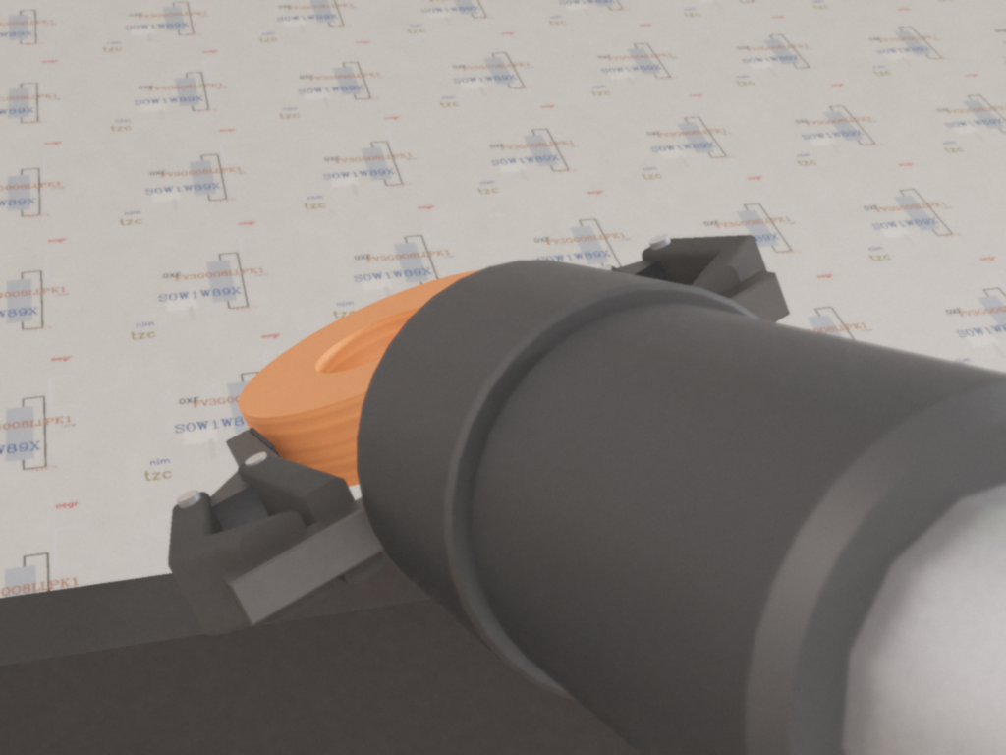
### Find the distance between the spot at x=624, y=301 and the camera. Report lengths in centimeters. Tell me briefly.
The spot at x=624, y=301 is at a depth of 21.1 centimeters.

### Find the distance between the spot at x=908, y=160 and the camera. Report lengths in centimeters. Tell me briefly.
The spot at x=908, y=160 is at a depth of 241.7 centimeters.

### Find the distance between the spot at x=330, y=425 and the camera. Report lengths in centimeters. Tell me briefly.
The spot at x=330, y=425 is at a depth of 29.8 centimeters.

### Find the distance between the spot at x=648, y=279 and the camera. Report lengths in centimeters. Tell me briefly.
The spot at x=648, y=279 is at a depth of 21.9 centimeters.

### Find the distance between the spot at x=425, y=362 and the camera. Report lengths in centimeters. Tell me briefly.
The spot at x=425, y=362 is at a depth of 22.8 centimeters.

